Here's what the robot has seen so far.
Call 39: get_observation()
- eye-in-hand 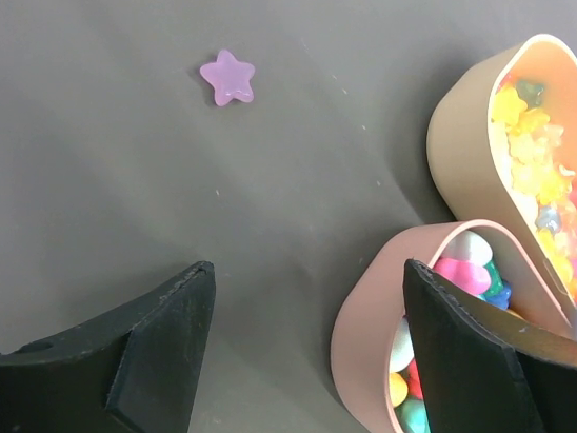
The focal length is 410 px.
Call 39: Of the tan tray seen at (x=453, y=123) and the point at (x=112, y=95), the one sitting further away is the tan tray seen at (x=453, y=123).
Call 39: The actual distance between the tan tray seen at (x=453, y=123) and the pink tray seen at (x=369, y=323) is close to one hundred five millimetres.
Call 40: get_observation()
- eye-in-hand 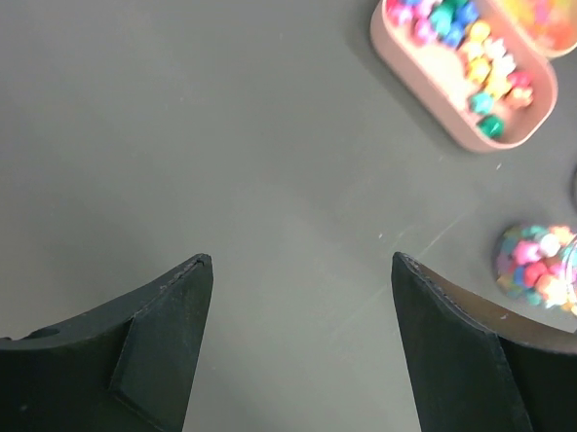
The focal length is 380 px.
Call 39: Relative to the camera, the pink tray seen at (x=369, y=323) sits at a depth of one hundred fifty-four millimetres.
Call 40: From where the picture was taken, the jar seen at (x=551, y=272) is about three hundred thirty-nine millimetres away.
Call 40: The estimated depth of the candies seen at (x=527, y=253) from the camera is three hundred forty-eight millimetres.
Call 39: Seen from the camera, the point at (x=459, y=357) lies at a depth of ninety-one millimetres.
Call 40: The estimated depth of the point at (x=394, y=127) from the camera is three hundred seventy-one millimetres.
